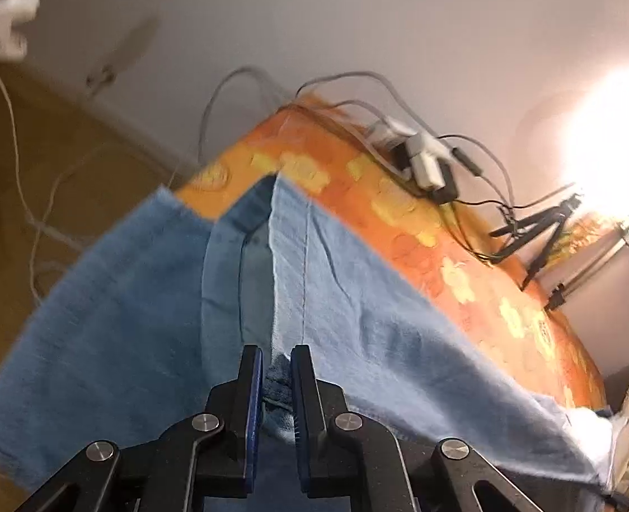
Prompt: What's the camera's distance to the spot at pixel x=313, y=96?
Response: ~569 millimetres

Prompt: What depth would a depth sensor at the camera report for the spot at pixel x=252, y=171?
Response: ~343 millimetres

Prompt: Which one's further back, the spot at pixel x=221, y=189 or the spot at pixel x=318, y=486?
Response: The spot at pixel x=221, y=189

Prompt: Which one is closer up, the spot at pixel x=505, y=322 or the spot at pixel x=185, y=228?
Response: The spot at pixel x=185, y=228

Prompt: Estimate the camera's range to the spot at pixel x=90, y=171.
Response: ~636 millimetres

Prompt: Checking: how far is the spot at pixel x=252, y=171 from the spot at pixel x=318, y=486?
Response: ~317 millimetres

